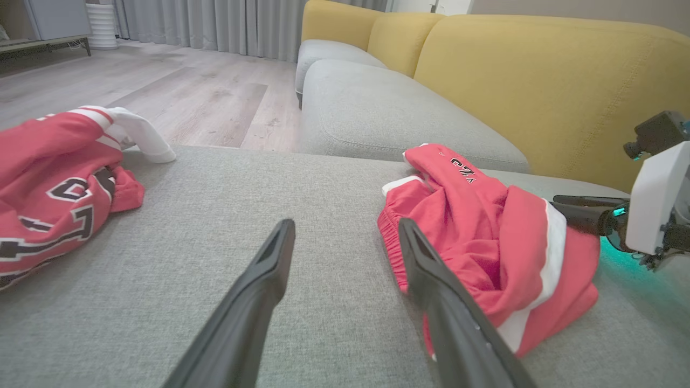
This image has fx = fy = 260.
Guess how far point (112, 23) is from the lens. In meters, please. approx. 2.222 m
Point (548, 32) and point (618, 76): which one is nearer to the camera? point (618, 76)
I want to know how far point (602, 343) is from the camera. In meters, please. approx. 0.182 m
Next: point (305, 25) or point (312, 346), which is closer to the camera? point (312, 346)
How far apart are point (112, 23) and point (305, 25) in real space, point to point (meters)? approx. 1.731 m
